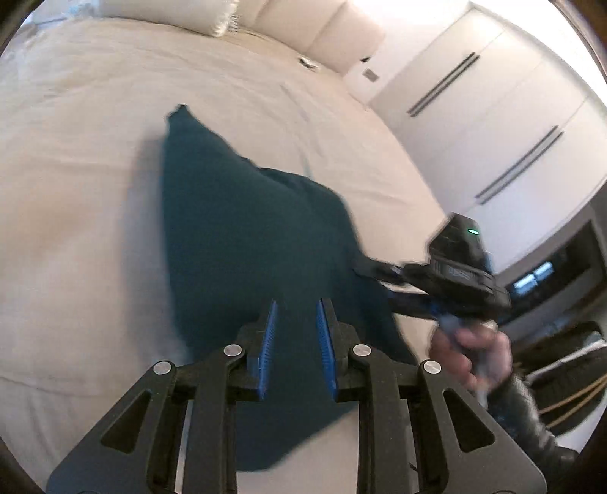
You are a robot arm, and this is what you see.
Give the 3D distance separating point (373, 365) and point (150, 268). In inches, please.
Around 7.6in.
Could you estimate how far point (201, 117) is from the camera? In inches, please.
It's about 12.8in away.
Which one is closer to the lens, point (232, 353) or point (150, 268), in this image?
That would be point (232, 353).
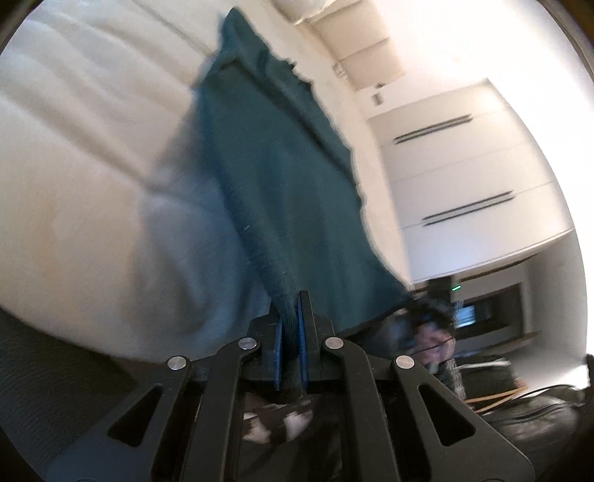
Give the 3D distance separating point (189, 124) and point (257, 335). In inches, please.
Around 7.2in.
Could you estimate how far point (441, 167) is from the camera? In inches, please.
It's about 80.8in away.
Which one is closer to the lens, point (318, 370) or point (379, 111), in this image?
That would be point (318, 370).
